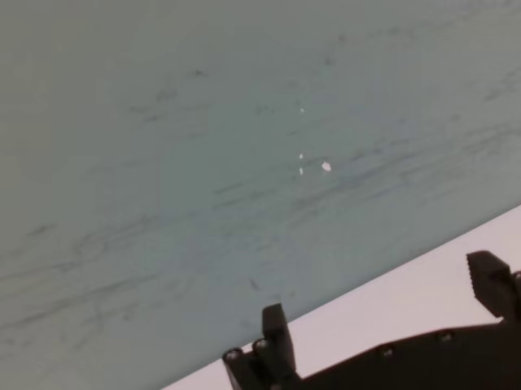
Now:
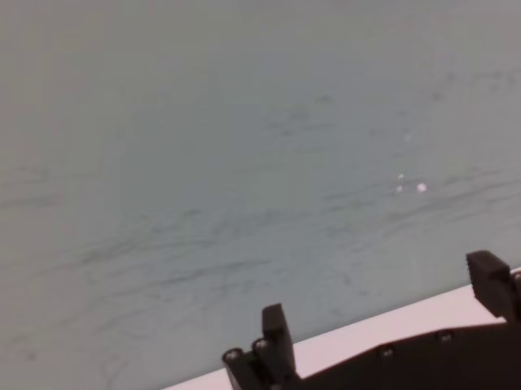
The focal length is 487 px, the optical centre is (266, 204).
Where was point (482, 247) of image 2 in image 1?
[402, 226]
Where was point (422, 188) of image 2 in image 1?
[327, 167]
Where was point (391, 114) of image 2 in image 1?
[280, 85]
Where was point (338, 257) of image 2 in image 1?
[240, 260]
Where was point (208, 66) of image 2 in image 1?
[38, 42]
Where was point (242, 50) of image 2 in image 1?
[80, 20]
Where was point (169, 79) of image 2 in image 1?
out of view
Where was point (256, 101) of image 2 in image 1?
[110, 83]
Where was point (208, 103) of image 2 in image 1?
[45, 90]
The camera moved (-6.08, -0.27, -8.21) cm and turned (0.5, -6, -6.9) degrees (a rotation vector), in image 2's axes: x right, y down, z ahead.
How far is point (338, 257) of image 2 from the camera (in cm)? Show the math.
In image 1: (240, 260)
Lens distortion: small
With the camera's turn undone = (240, 260) rotated by (-0.5, 6, 6.9) degrees = (284, 264)
Disparity in x = 284 − 338 = -54 px
Pixels from centre = 284 − 266 = 18 px
Depth = (focal length × move right − pixels from centre × move ahead) ÷ disparity = (487 × (-6.08) − 18 × (-8.21)) ÷ (-54) = (-2960.96 − (-147.78)) ÷ (-54) = -2813.18 ÷ (-54) = 52.1 cm
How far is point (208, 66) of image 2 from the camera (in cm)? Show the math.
In image 1: (38, 42)
Lens distortion: small
With the camera's turn undone = (38, 42) rotated by (-0.5, 6, 6.9) degrees = (118, 31)
Disparity in x = 118 − 208 = -90 px
Pixels from centre = 118 − 266 = -148 px
Depth = (focal length × move right − pixels from centre × move ahead) ÷ disparity = (487 × (-6.08) − (-148) × (-8.21)) ÷ (-90) = (-2960.96 − 1215.08) ÷ (-90) = -4176.04 ÷ (-90) = 46.4 cm
